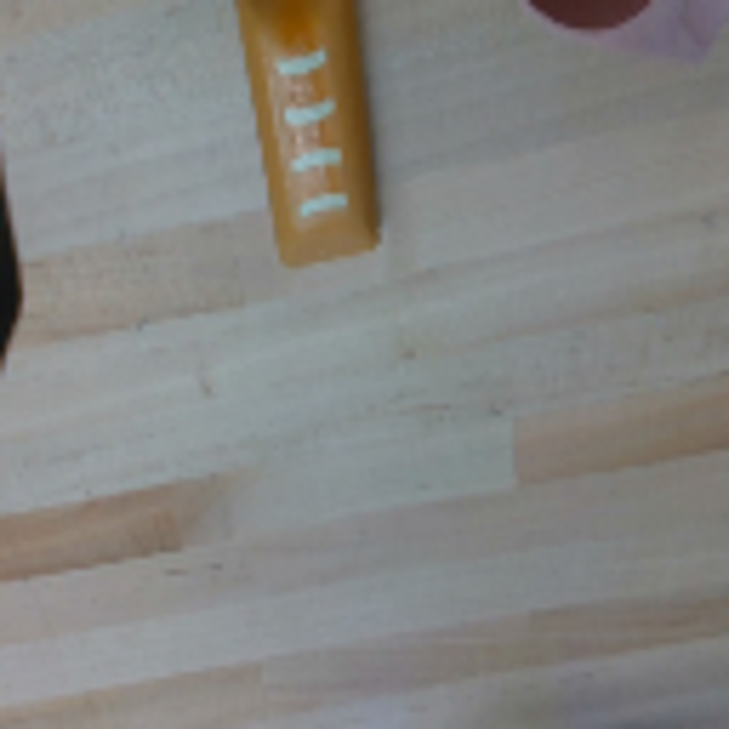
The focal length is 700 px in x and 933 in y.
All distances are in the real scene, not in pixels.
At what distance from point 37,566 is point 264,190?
0.715ft

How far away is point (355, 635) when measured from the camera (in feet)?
1.402

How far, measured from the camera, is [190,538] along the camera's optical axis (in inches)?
15.69

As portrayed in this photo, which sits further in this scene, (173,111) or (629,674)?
(629,674)

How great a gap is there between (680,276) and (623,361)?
1.62 inches

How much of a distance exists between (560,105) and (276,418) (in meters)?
0.181

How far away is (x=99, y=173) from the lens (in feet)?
1.055

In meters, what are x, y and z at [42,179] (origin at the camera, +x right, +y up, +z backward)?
(-0.146, 0.062, -0.322)

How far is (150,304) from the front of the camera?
346 millimetres

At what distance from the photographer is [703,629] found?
1.414 ft

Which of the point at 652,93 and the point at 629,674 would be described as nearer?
the point at 652,93

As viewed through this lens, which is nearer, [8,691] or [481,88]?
[481,88]

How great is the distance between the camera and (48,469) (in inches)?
14.97

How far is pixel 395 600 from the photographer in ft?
1.372

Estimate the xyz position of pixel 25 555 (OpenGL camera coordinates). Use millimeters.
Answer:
(-192, -82, -401)

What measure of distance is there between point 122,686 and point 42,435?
0.462ft

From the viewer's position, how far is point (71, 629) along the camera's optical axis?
0.422 meters

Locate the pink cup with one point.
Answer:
(606, 14)
